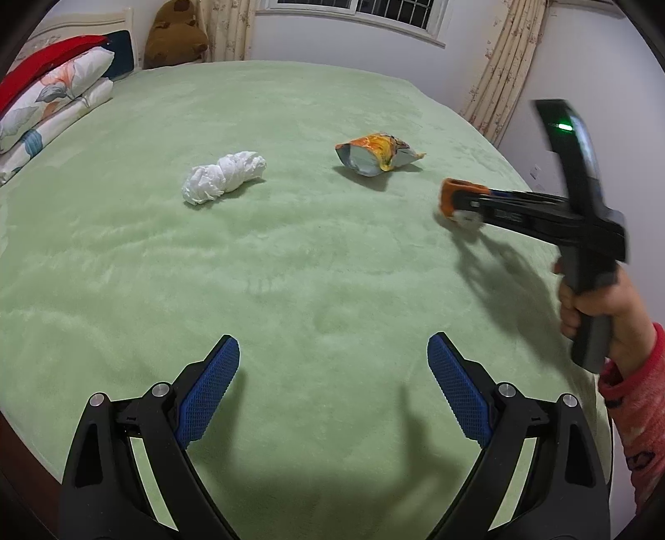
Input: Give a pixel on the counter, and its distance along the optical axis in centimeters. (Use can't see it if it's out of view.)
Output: can't see it
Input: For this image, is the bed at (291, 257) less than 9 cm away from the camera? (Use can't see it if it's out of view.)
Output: no
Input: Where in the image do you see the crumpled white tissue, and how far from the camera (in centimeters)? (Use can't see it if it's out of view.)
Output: (225, 176), 21.4 cm
